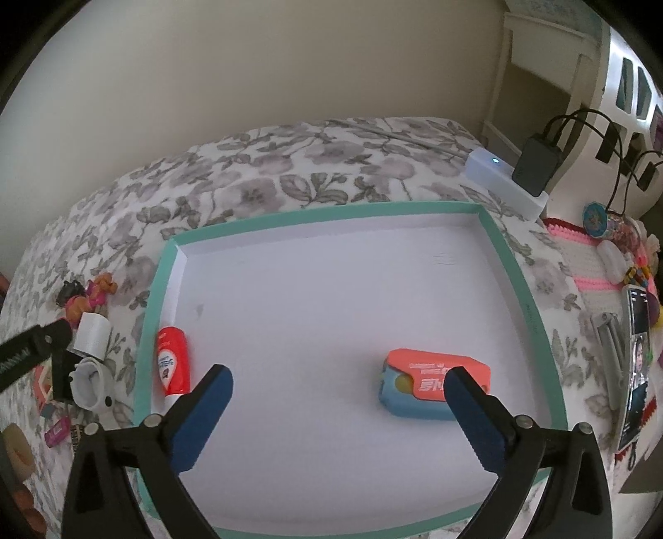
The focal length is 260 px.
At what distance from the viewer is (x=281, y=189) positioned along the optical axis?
10.27 inches

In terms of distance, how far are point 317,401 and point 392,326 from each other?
0.074 m

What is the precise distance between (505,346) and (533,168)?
203 mm

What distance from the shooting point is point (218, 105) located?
0.334 m

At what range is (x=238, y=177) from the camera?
28.4 centimetres

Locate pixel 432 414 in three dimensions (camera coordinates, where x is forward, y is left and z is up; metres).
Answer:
(0.133, -0.058, -0.073)

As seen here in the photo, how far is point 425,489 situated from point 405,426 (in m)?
0.048

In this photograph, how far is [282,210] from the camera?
0.816ft

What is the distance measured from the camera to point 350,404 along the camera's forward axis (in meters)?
0.154

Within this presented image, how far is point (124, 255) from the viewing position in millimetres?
233

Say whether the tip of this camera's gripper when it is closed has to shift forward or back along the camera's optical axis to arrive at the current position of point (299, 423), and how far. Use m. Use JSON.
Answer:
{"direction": "forward", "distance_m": 0.020}

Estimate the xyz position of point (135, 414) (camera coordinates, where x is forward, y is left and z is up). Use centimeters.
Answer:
(12.1, 14.0, -8.5)

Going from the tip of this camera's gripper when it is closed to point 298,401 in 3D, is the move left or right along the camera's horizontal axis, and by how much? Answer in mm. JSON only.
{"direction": "left", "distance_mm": 26}

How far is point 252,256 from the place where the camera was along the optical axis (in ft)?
0.705

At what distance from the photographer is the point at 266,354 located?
0.173 m

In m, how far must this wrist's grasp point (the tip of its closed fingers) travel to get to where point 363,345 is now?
0.048

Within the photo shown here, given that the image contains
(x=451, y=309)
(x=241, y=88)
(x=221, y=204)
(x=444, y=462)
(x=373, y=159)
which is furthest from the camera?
(x=241, y=88)

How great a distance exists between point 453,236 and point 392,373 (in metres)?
0.149

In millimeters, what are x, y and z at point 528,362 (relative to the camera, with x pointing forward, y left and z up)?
(155, -153, -56)

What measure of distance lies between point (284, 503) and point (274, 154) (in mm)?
378

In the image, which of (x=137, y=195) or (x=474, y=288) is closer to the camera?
(x=474, y=288)

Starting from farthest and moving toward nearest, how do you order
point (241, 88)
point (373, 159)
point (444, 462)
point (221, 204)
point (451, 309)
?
point (241, 88) → point (373, 159) → point (221, 204) → point (451, 309) → point (444, 462)

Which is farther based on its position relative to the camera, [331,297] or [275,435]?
[331,297]

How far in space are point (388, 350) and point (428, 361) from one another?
1.33 inches

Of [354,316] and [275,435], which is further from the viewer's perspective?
[354,316]

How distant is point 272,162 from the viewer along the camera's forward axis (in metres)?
0.296

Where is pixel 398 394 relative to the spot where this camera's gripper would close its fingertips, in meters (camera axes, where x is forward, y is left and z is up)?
(0.008, -0.035, -0.023)
